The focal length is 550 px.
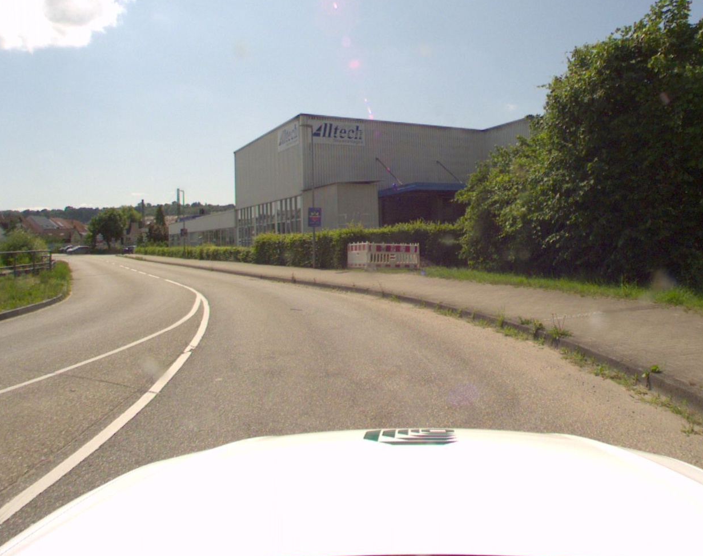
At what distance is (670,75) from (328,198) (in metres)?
22.9

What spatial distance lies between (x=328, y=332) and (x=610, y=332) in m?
4.15

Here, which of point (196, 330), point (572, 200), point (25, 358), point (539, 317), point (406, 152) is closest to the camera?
point (25, 358)

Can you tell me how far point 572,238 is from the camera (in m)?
13.0

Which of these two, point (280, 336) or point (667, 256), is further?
point (667, 256)

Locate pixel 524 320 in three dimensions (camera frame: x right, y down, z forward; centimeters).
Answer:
(263, 63, 824)

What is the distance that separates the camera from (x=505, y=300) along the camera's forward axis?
10.6 m

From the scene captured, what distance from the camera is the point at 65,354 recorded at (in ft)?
25.3

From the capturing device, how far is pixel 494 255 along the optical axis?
70.0 feet

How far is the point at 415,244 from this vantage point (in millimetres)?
24073

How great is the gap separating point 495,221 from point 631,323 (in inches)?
379

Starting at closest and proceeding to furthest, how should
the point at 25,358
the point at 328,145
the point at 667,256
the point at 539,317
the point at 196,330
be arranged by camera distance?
1. the point at 25,358
2. the point at 539,317
3. the point at 196,330
4. the point at 667,256
5. the point at 328,145

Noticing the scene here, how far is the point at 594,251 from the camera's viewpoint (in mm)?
12622

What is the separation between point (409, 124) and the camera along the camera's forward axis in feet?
125

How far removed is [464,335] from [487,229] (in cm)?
998

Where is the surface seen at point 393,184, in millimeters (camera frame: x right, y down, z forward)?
(3010, -6399, 37665)

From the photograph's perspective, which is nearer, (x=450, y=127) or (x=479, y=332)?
(x=479, y=332)

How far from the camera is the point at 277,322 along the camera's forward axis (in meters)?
9.90

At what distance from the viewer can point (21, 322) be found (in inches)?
478

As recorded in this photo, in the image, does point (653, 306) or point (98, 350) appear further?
point (653, 306)

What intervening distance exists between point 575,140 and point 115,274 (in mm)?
26223

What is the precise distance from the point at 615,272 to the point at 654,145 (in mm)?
3142

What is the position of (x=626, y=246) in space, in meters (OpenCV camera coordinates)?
(6.07, -0.68, 11.67)
